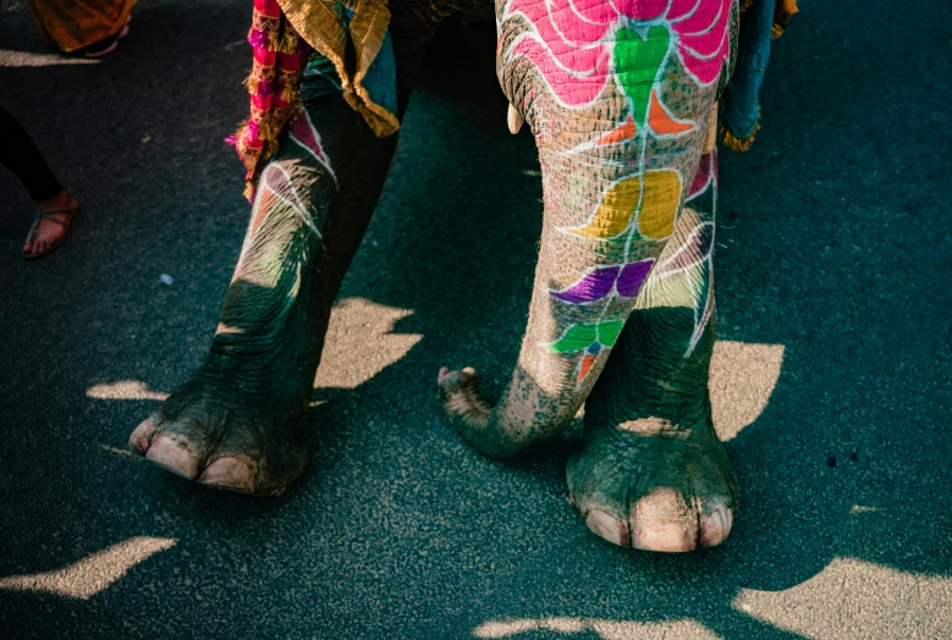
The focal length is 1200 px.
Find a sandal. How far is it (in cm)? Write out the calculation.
Pixel: (53, 219)
Endpoints: (23, 257), (75, 200)
Span in pixels = √((75 − 23)² + (257 − 200)²) = 77 px
Actual span ≈ 20.0 cm
Distance = focal length × actual span ÷ span in pixels = 1200 × 20.0 ÷ 77 = 311.7 cm
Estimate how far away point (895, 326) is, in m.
2.834
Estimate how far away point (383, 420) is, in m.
2.661
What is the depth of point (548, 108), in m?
1.886
